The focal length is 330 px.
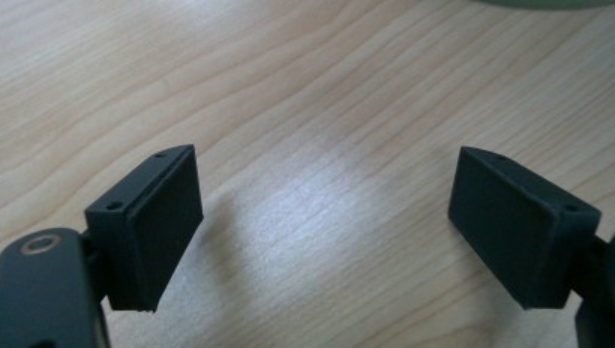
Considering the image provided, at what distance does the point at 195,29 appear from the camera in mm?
147

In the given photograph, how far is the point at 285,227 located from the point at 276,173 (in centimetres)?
2.0

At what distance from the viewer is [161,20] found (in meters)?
0.150

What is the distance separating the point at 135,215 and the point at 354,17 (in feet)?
0.408

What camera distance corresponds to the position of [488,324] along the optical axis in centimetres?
9.3

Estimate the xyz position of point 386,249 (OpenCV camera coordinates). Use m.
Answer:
(0.025, 0.024, 0.103)

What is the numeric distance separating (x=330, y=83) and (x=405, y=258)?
2.85 inches

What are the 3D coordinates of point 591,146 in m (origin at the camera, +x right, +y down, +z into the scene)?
(0.100, -0.010, 0.114)

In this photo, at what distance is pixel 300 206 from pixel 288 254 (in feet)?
0.054

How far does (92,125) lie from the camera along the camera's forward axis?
129 mm

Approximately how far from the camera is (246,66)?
13.6 centimetres

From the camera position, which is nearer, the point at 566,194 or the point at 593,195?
the point at 566,194

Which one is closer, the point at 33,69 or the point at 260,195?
the point at 260,195

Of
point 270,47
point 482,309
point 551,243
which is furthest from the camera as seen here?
point 270,47

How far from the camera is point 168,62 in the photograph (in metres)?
0.140

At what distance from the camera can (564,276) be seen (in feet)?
0.225

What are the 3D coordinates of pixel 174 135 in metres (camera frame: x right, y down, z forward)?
(-0.051, -0.015, 0.125)

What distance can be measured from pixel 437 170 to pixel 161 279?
9.1cm

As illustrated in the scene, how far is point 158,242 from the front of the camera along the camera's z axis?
7.3cm

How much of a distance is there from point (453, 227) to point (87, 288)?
0.098 meters

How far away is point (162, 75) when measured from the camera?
0.449 feet

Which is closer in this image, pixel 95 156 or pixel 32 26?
pixel 95 156

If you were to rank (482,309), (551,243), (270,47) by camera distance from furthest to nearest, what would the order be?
(270,47) → (482,309) → (551,243)
